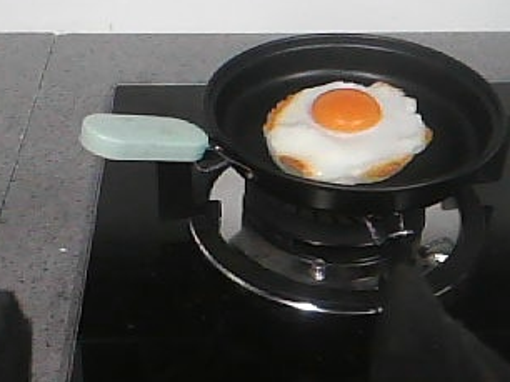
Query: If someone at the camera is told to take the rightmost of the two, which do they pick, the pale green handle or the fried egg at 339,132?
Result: the fried egg
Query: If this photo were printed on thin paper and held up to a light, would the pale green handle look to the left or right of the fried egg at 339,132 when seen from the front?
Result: left
